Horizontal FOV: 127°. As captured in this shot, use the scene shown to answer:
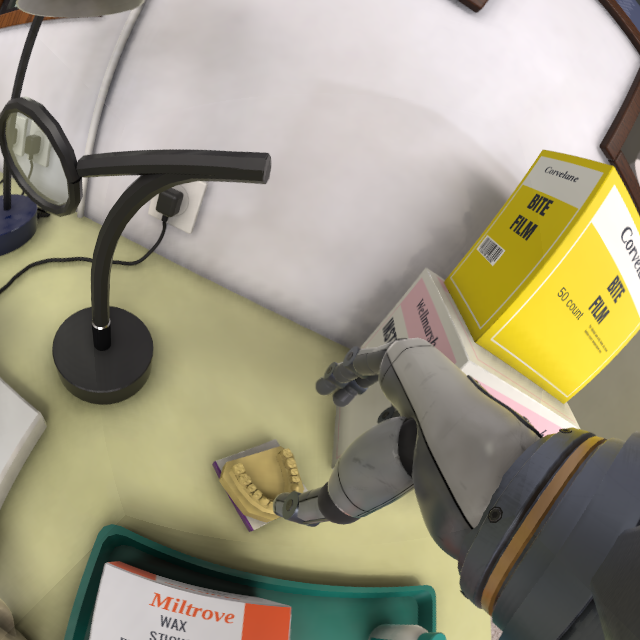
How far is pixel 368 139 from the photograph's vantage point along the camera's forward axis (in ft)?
0.990

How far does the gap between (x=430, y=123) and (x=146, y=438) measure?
467 mm

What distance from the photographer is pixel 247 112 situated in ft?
0.953

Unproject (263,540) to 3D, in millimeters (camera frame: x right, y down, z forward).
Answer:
(-52, 203, 208)

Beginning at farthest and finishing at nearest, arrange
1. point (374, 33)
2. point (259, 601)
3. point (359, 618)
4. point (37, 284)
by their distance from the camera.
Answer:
point (37, 284)
point (374, 33)
point (359, 618)
point (259, 601)

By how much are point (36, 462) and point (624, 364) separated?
90.5cm

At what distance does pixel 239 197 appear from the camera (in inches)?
14.15

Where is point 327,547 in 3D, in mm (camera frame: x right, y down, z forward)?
(8, 228, 227)

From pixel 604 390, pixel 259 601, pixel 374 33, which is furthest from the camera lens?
pixel 604 390

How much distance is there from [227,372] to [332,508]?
0.260 meters

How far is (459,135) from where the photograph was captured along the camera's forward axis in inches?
11.05

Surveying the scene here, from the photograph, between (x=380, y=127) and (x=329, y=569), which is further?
(x=380, y=127)

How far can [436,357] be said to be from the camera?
0.113 meters

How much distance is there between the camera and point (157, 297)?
355 mm

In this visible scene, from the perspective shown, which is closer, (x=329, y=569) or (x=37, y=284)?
(x=329, y=569)

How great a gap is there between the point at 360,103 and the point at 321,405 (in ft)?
1.266

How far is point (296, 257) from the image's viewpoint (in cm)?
40.6

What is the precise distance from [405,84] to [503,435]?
370 millimetres

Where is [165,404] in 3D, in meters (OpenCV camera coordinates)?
(-0.160, 0.087, 0.260)

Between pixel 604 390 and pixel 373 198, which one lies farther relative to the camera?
pixel 604 390

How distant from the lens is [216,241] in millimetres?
400

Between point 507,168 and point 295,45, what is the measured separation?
12.34 inches

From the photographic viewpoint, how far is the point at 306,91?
27.2 centimetres
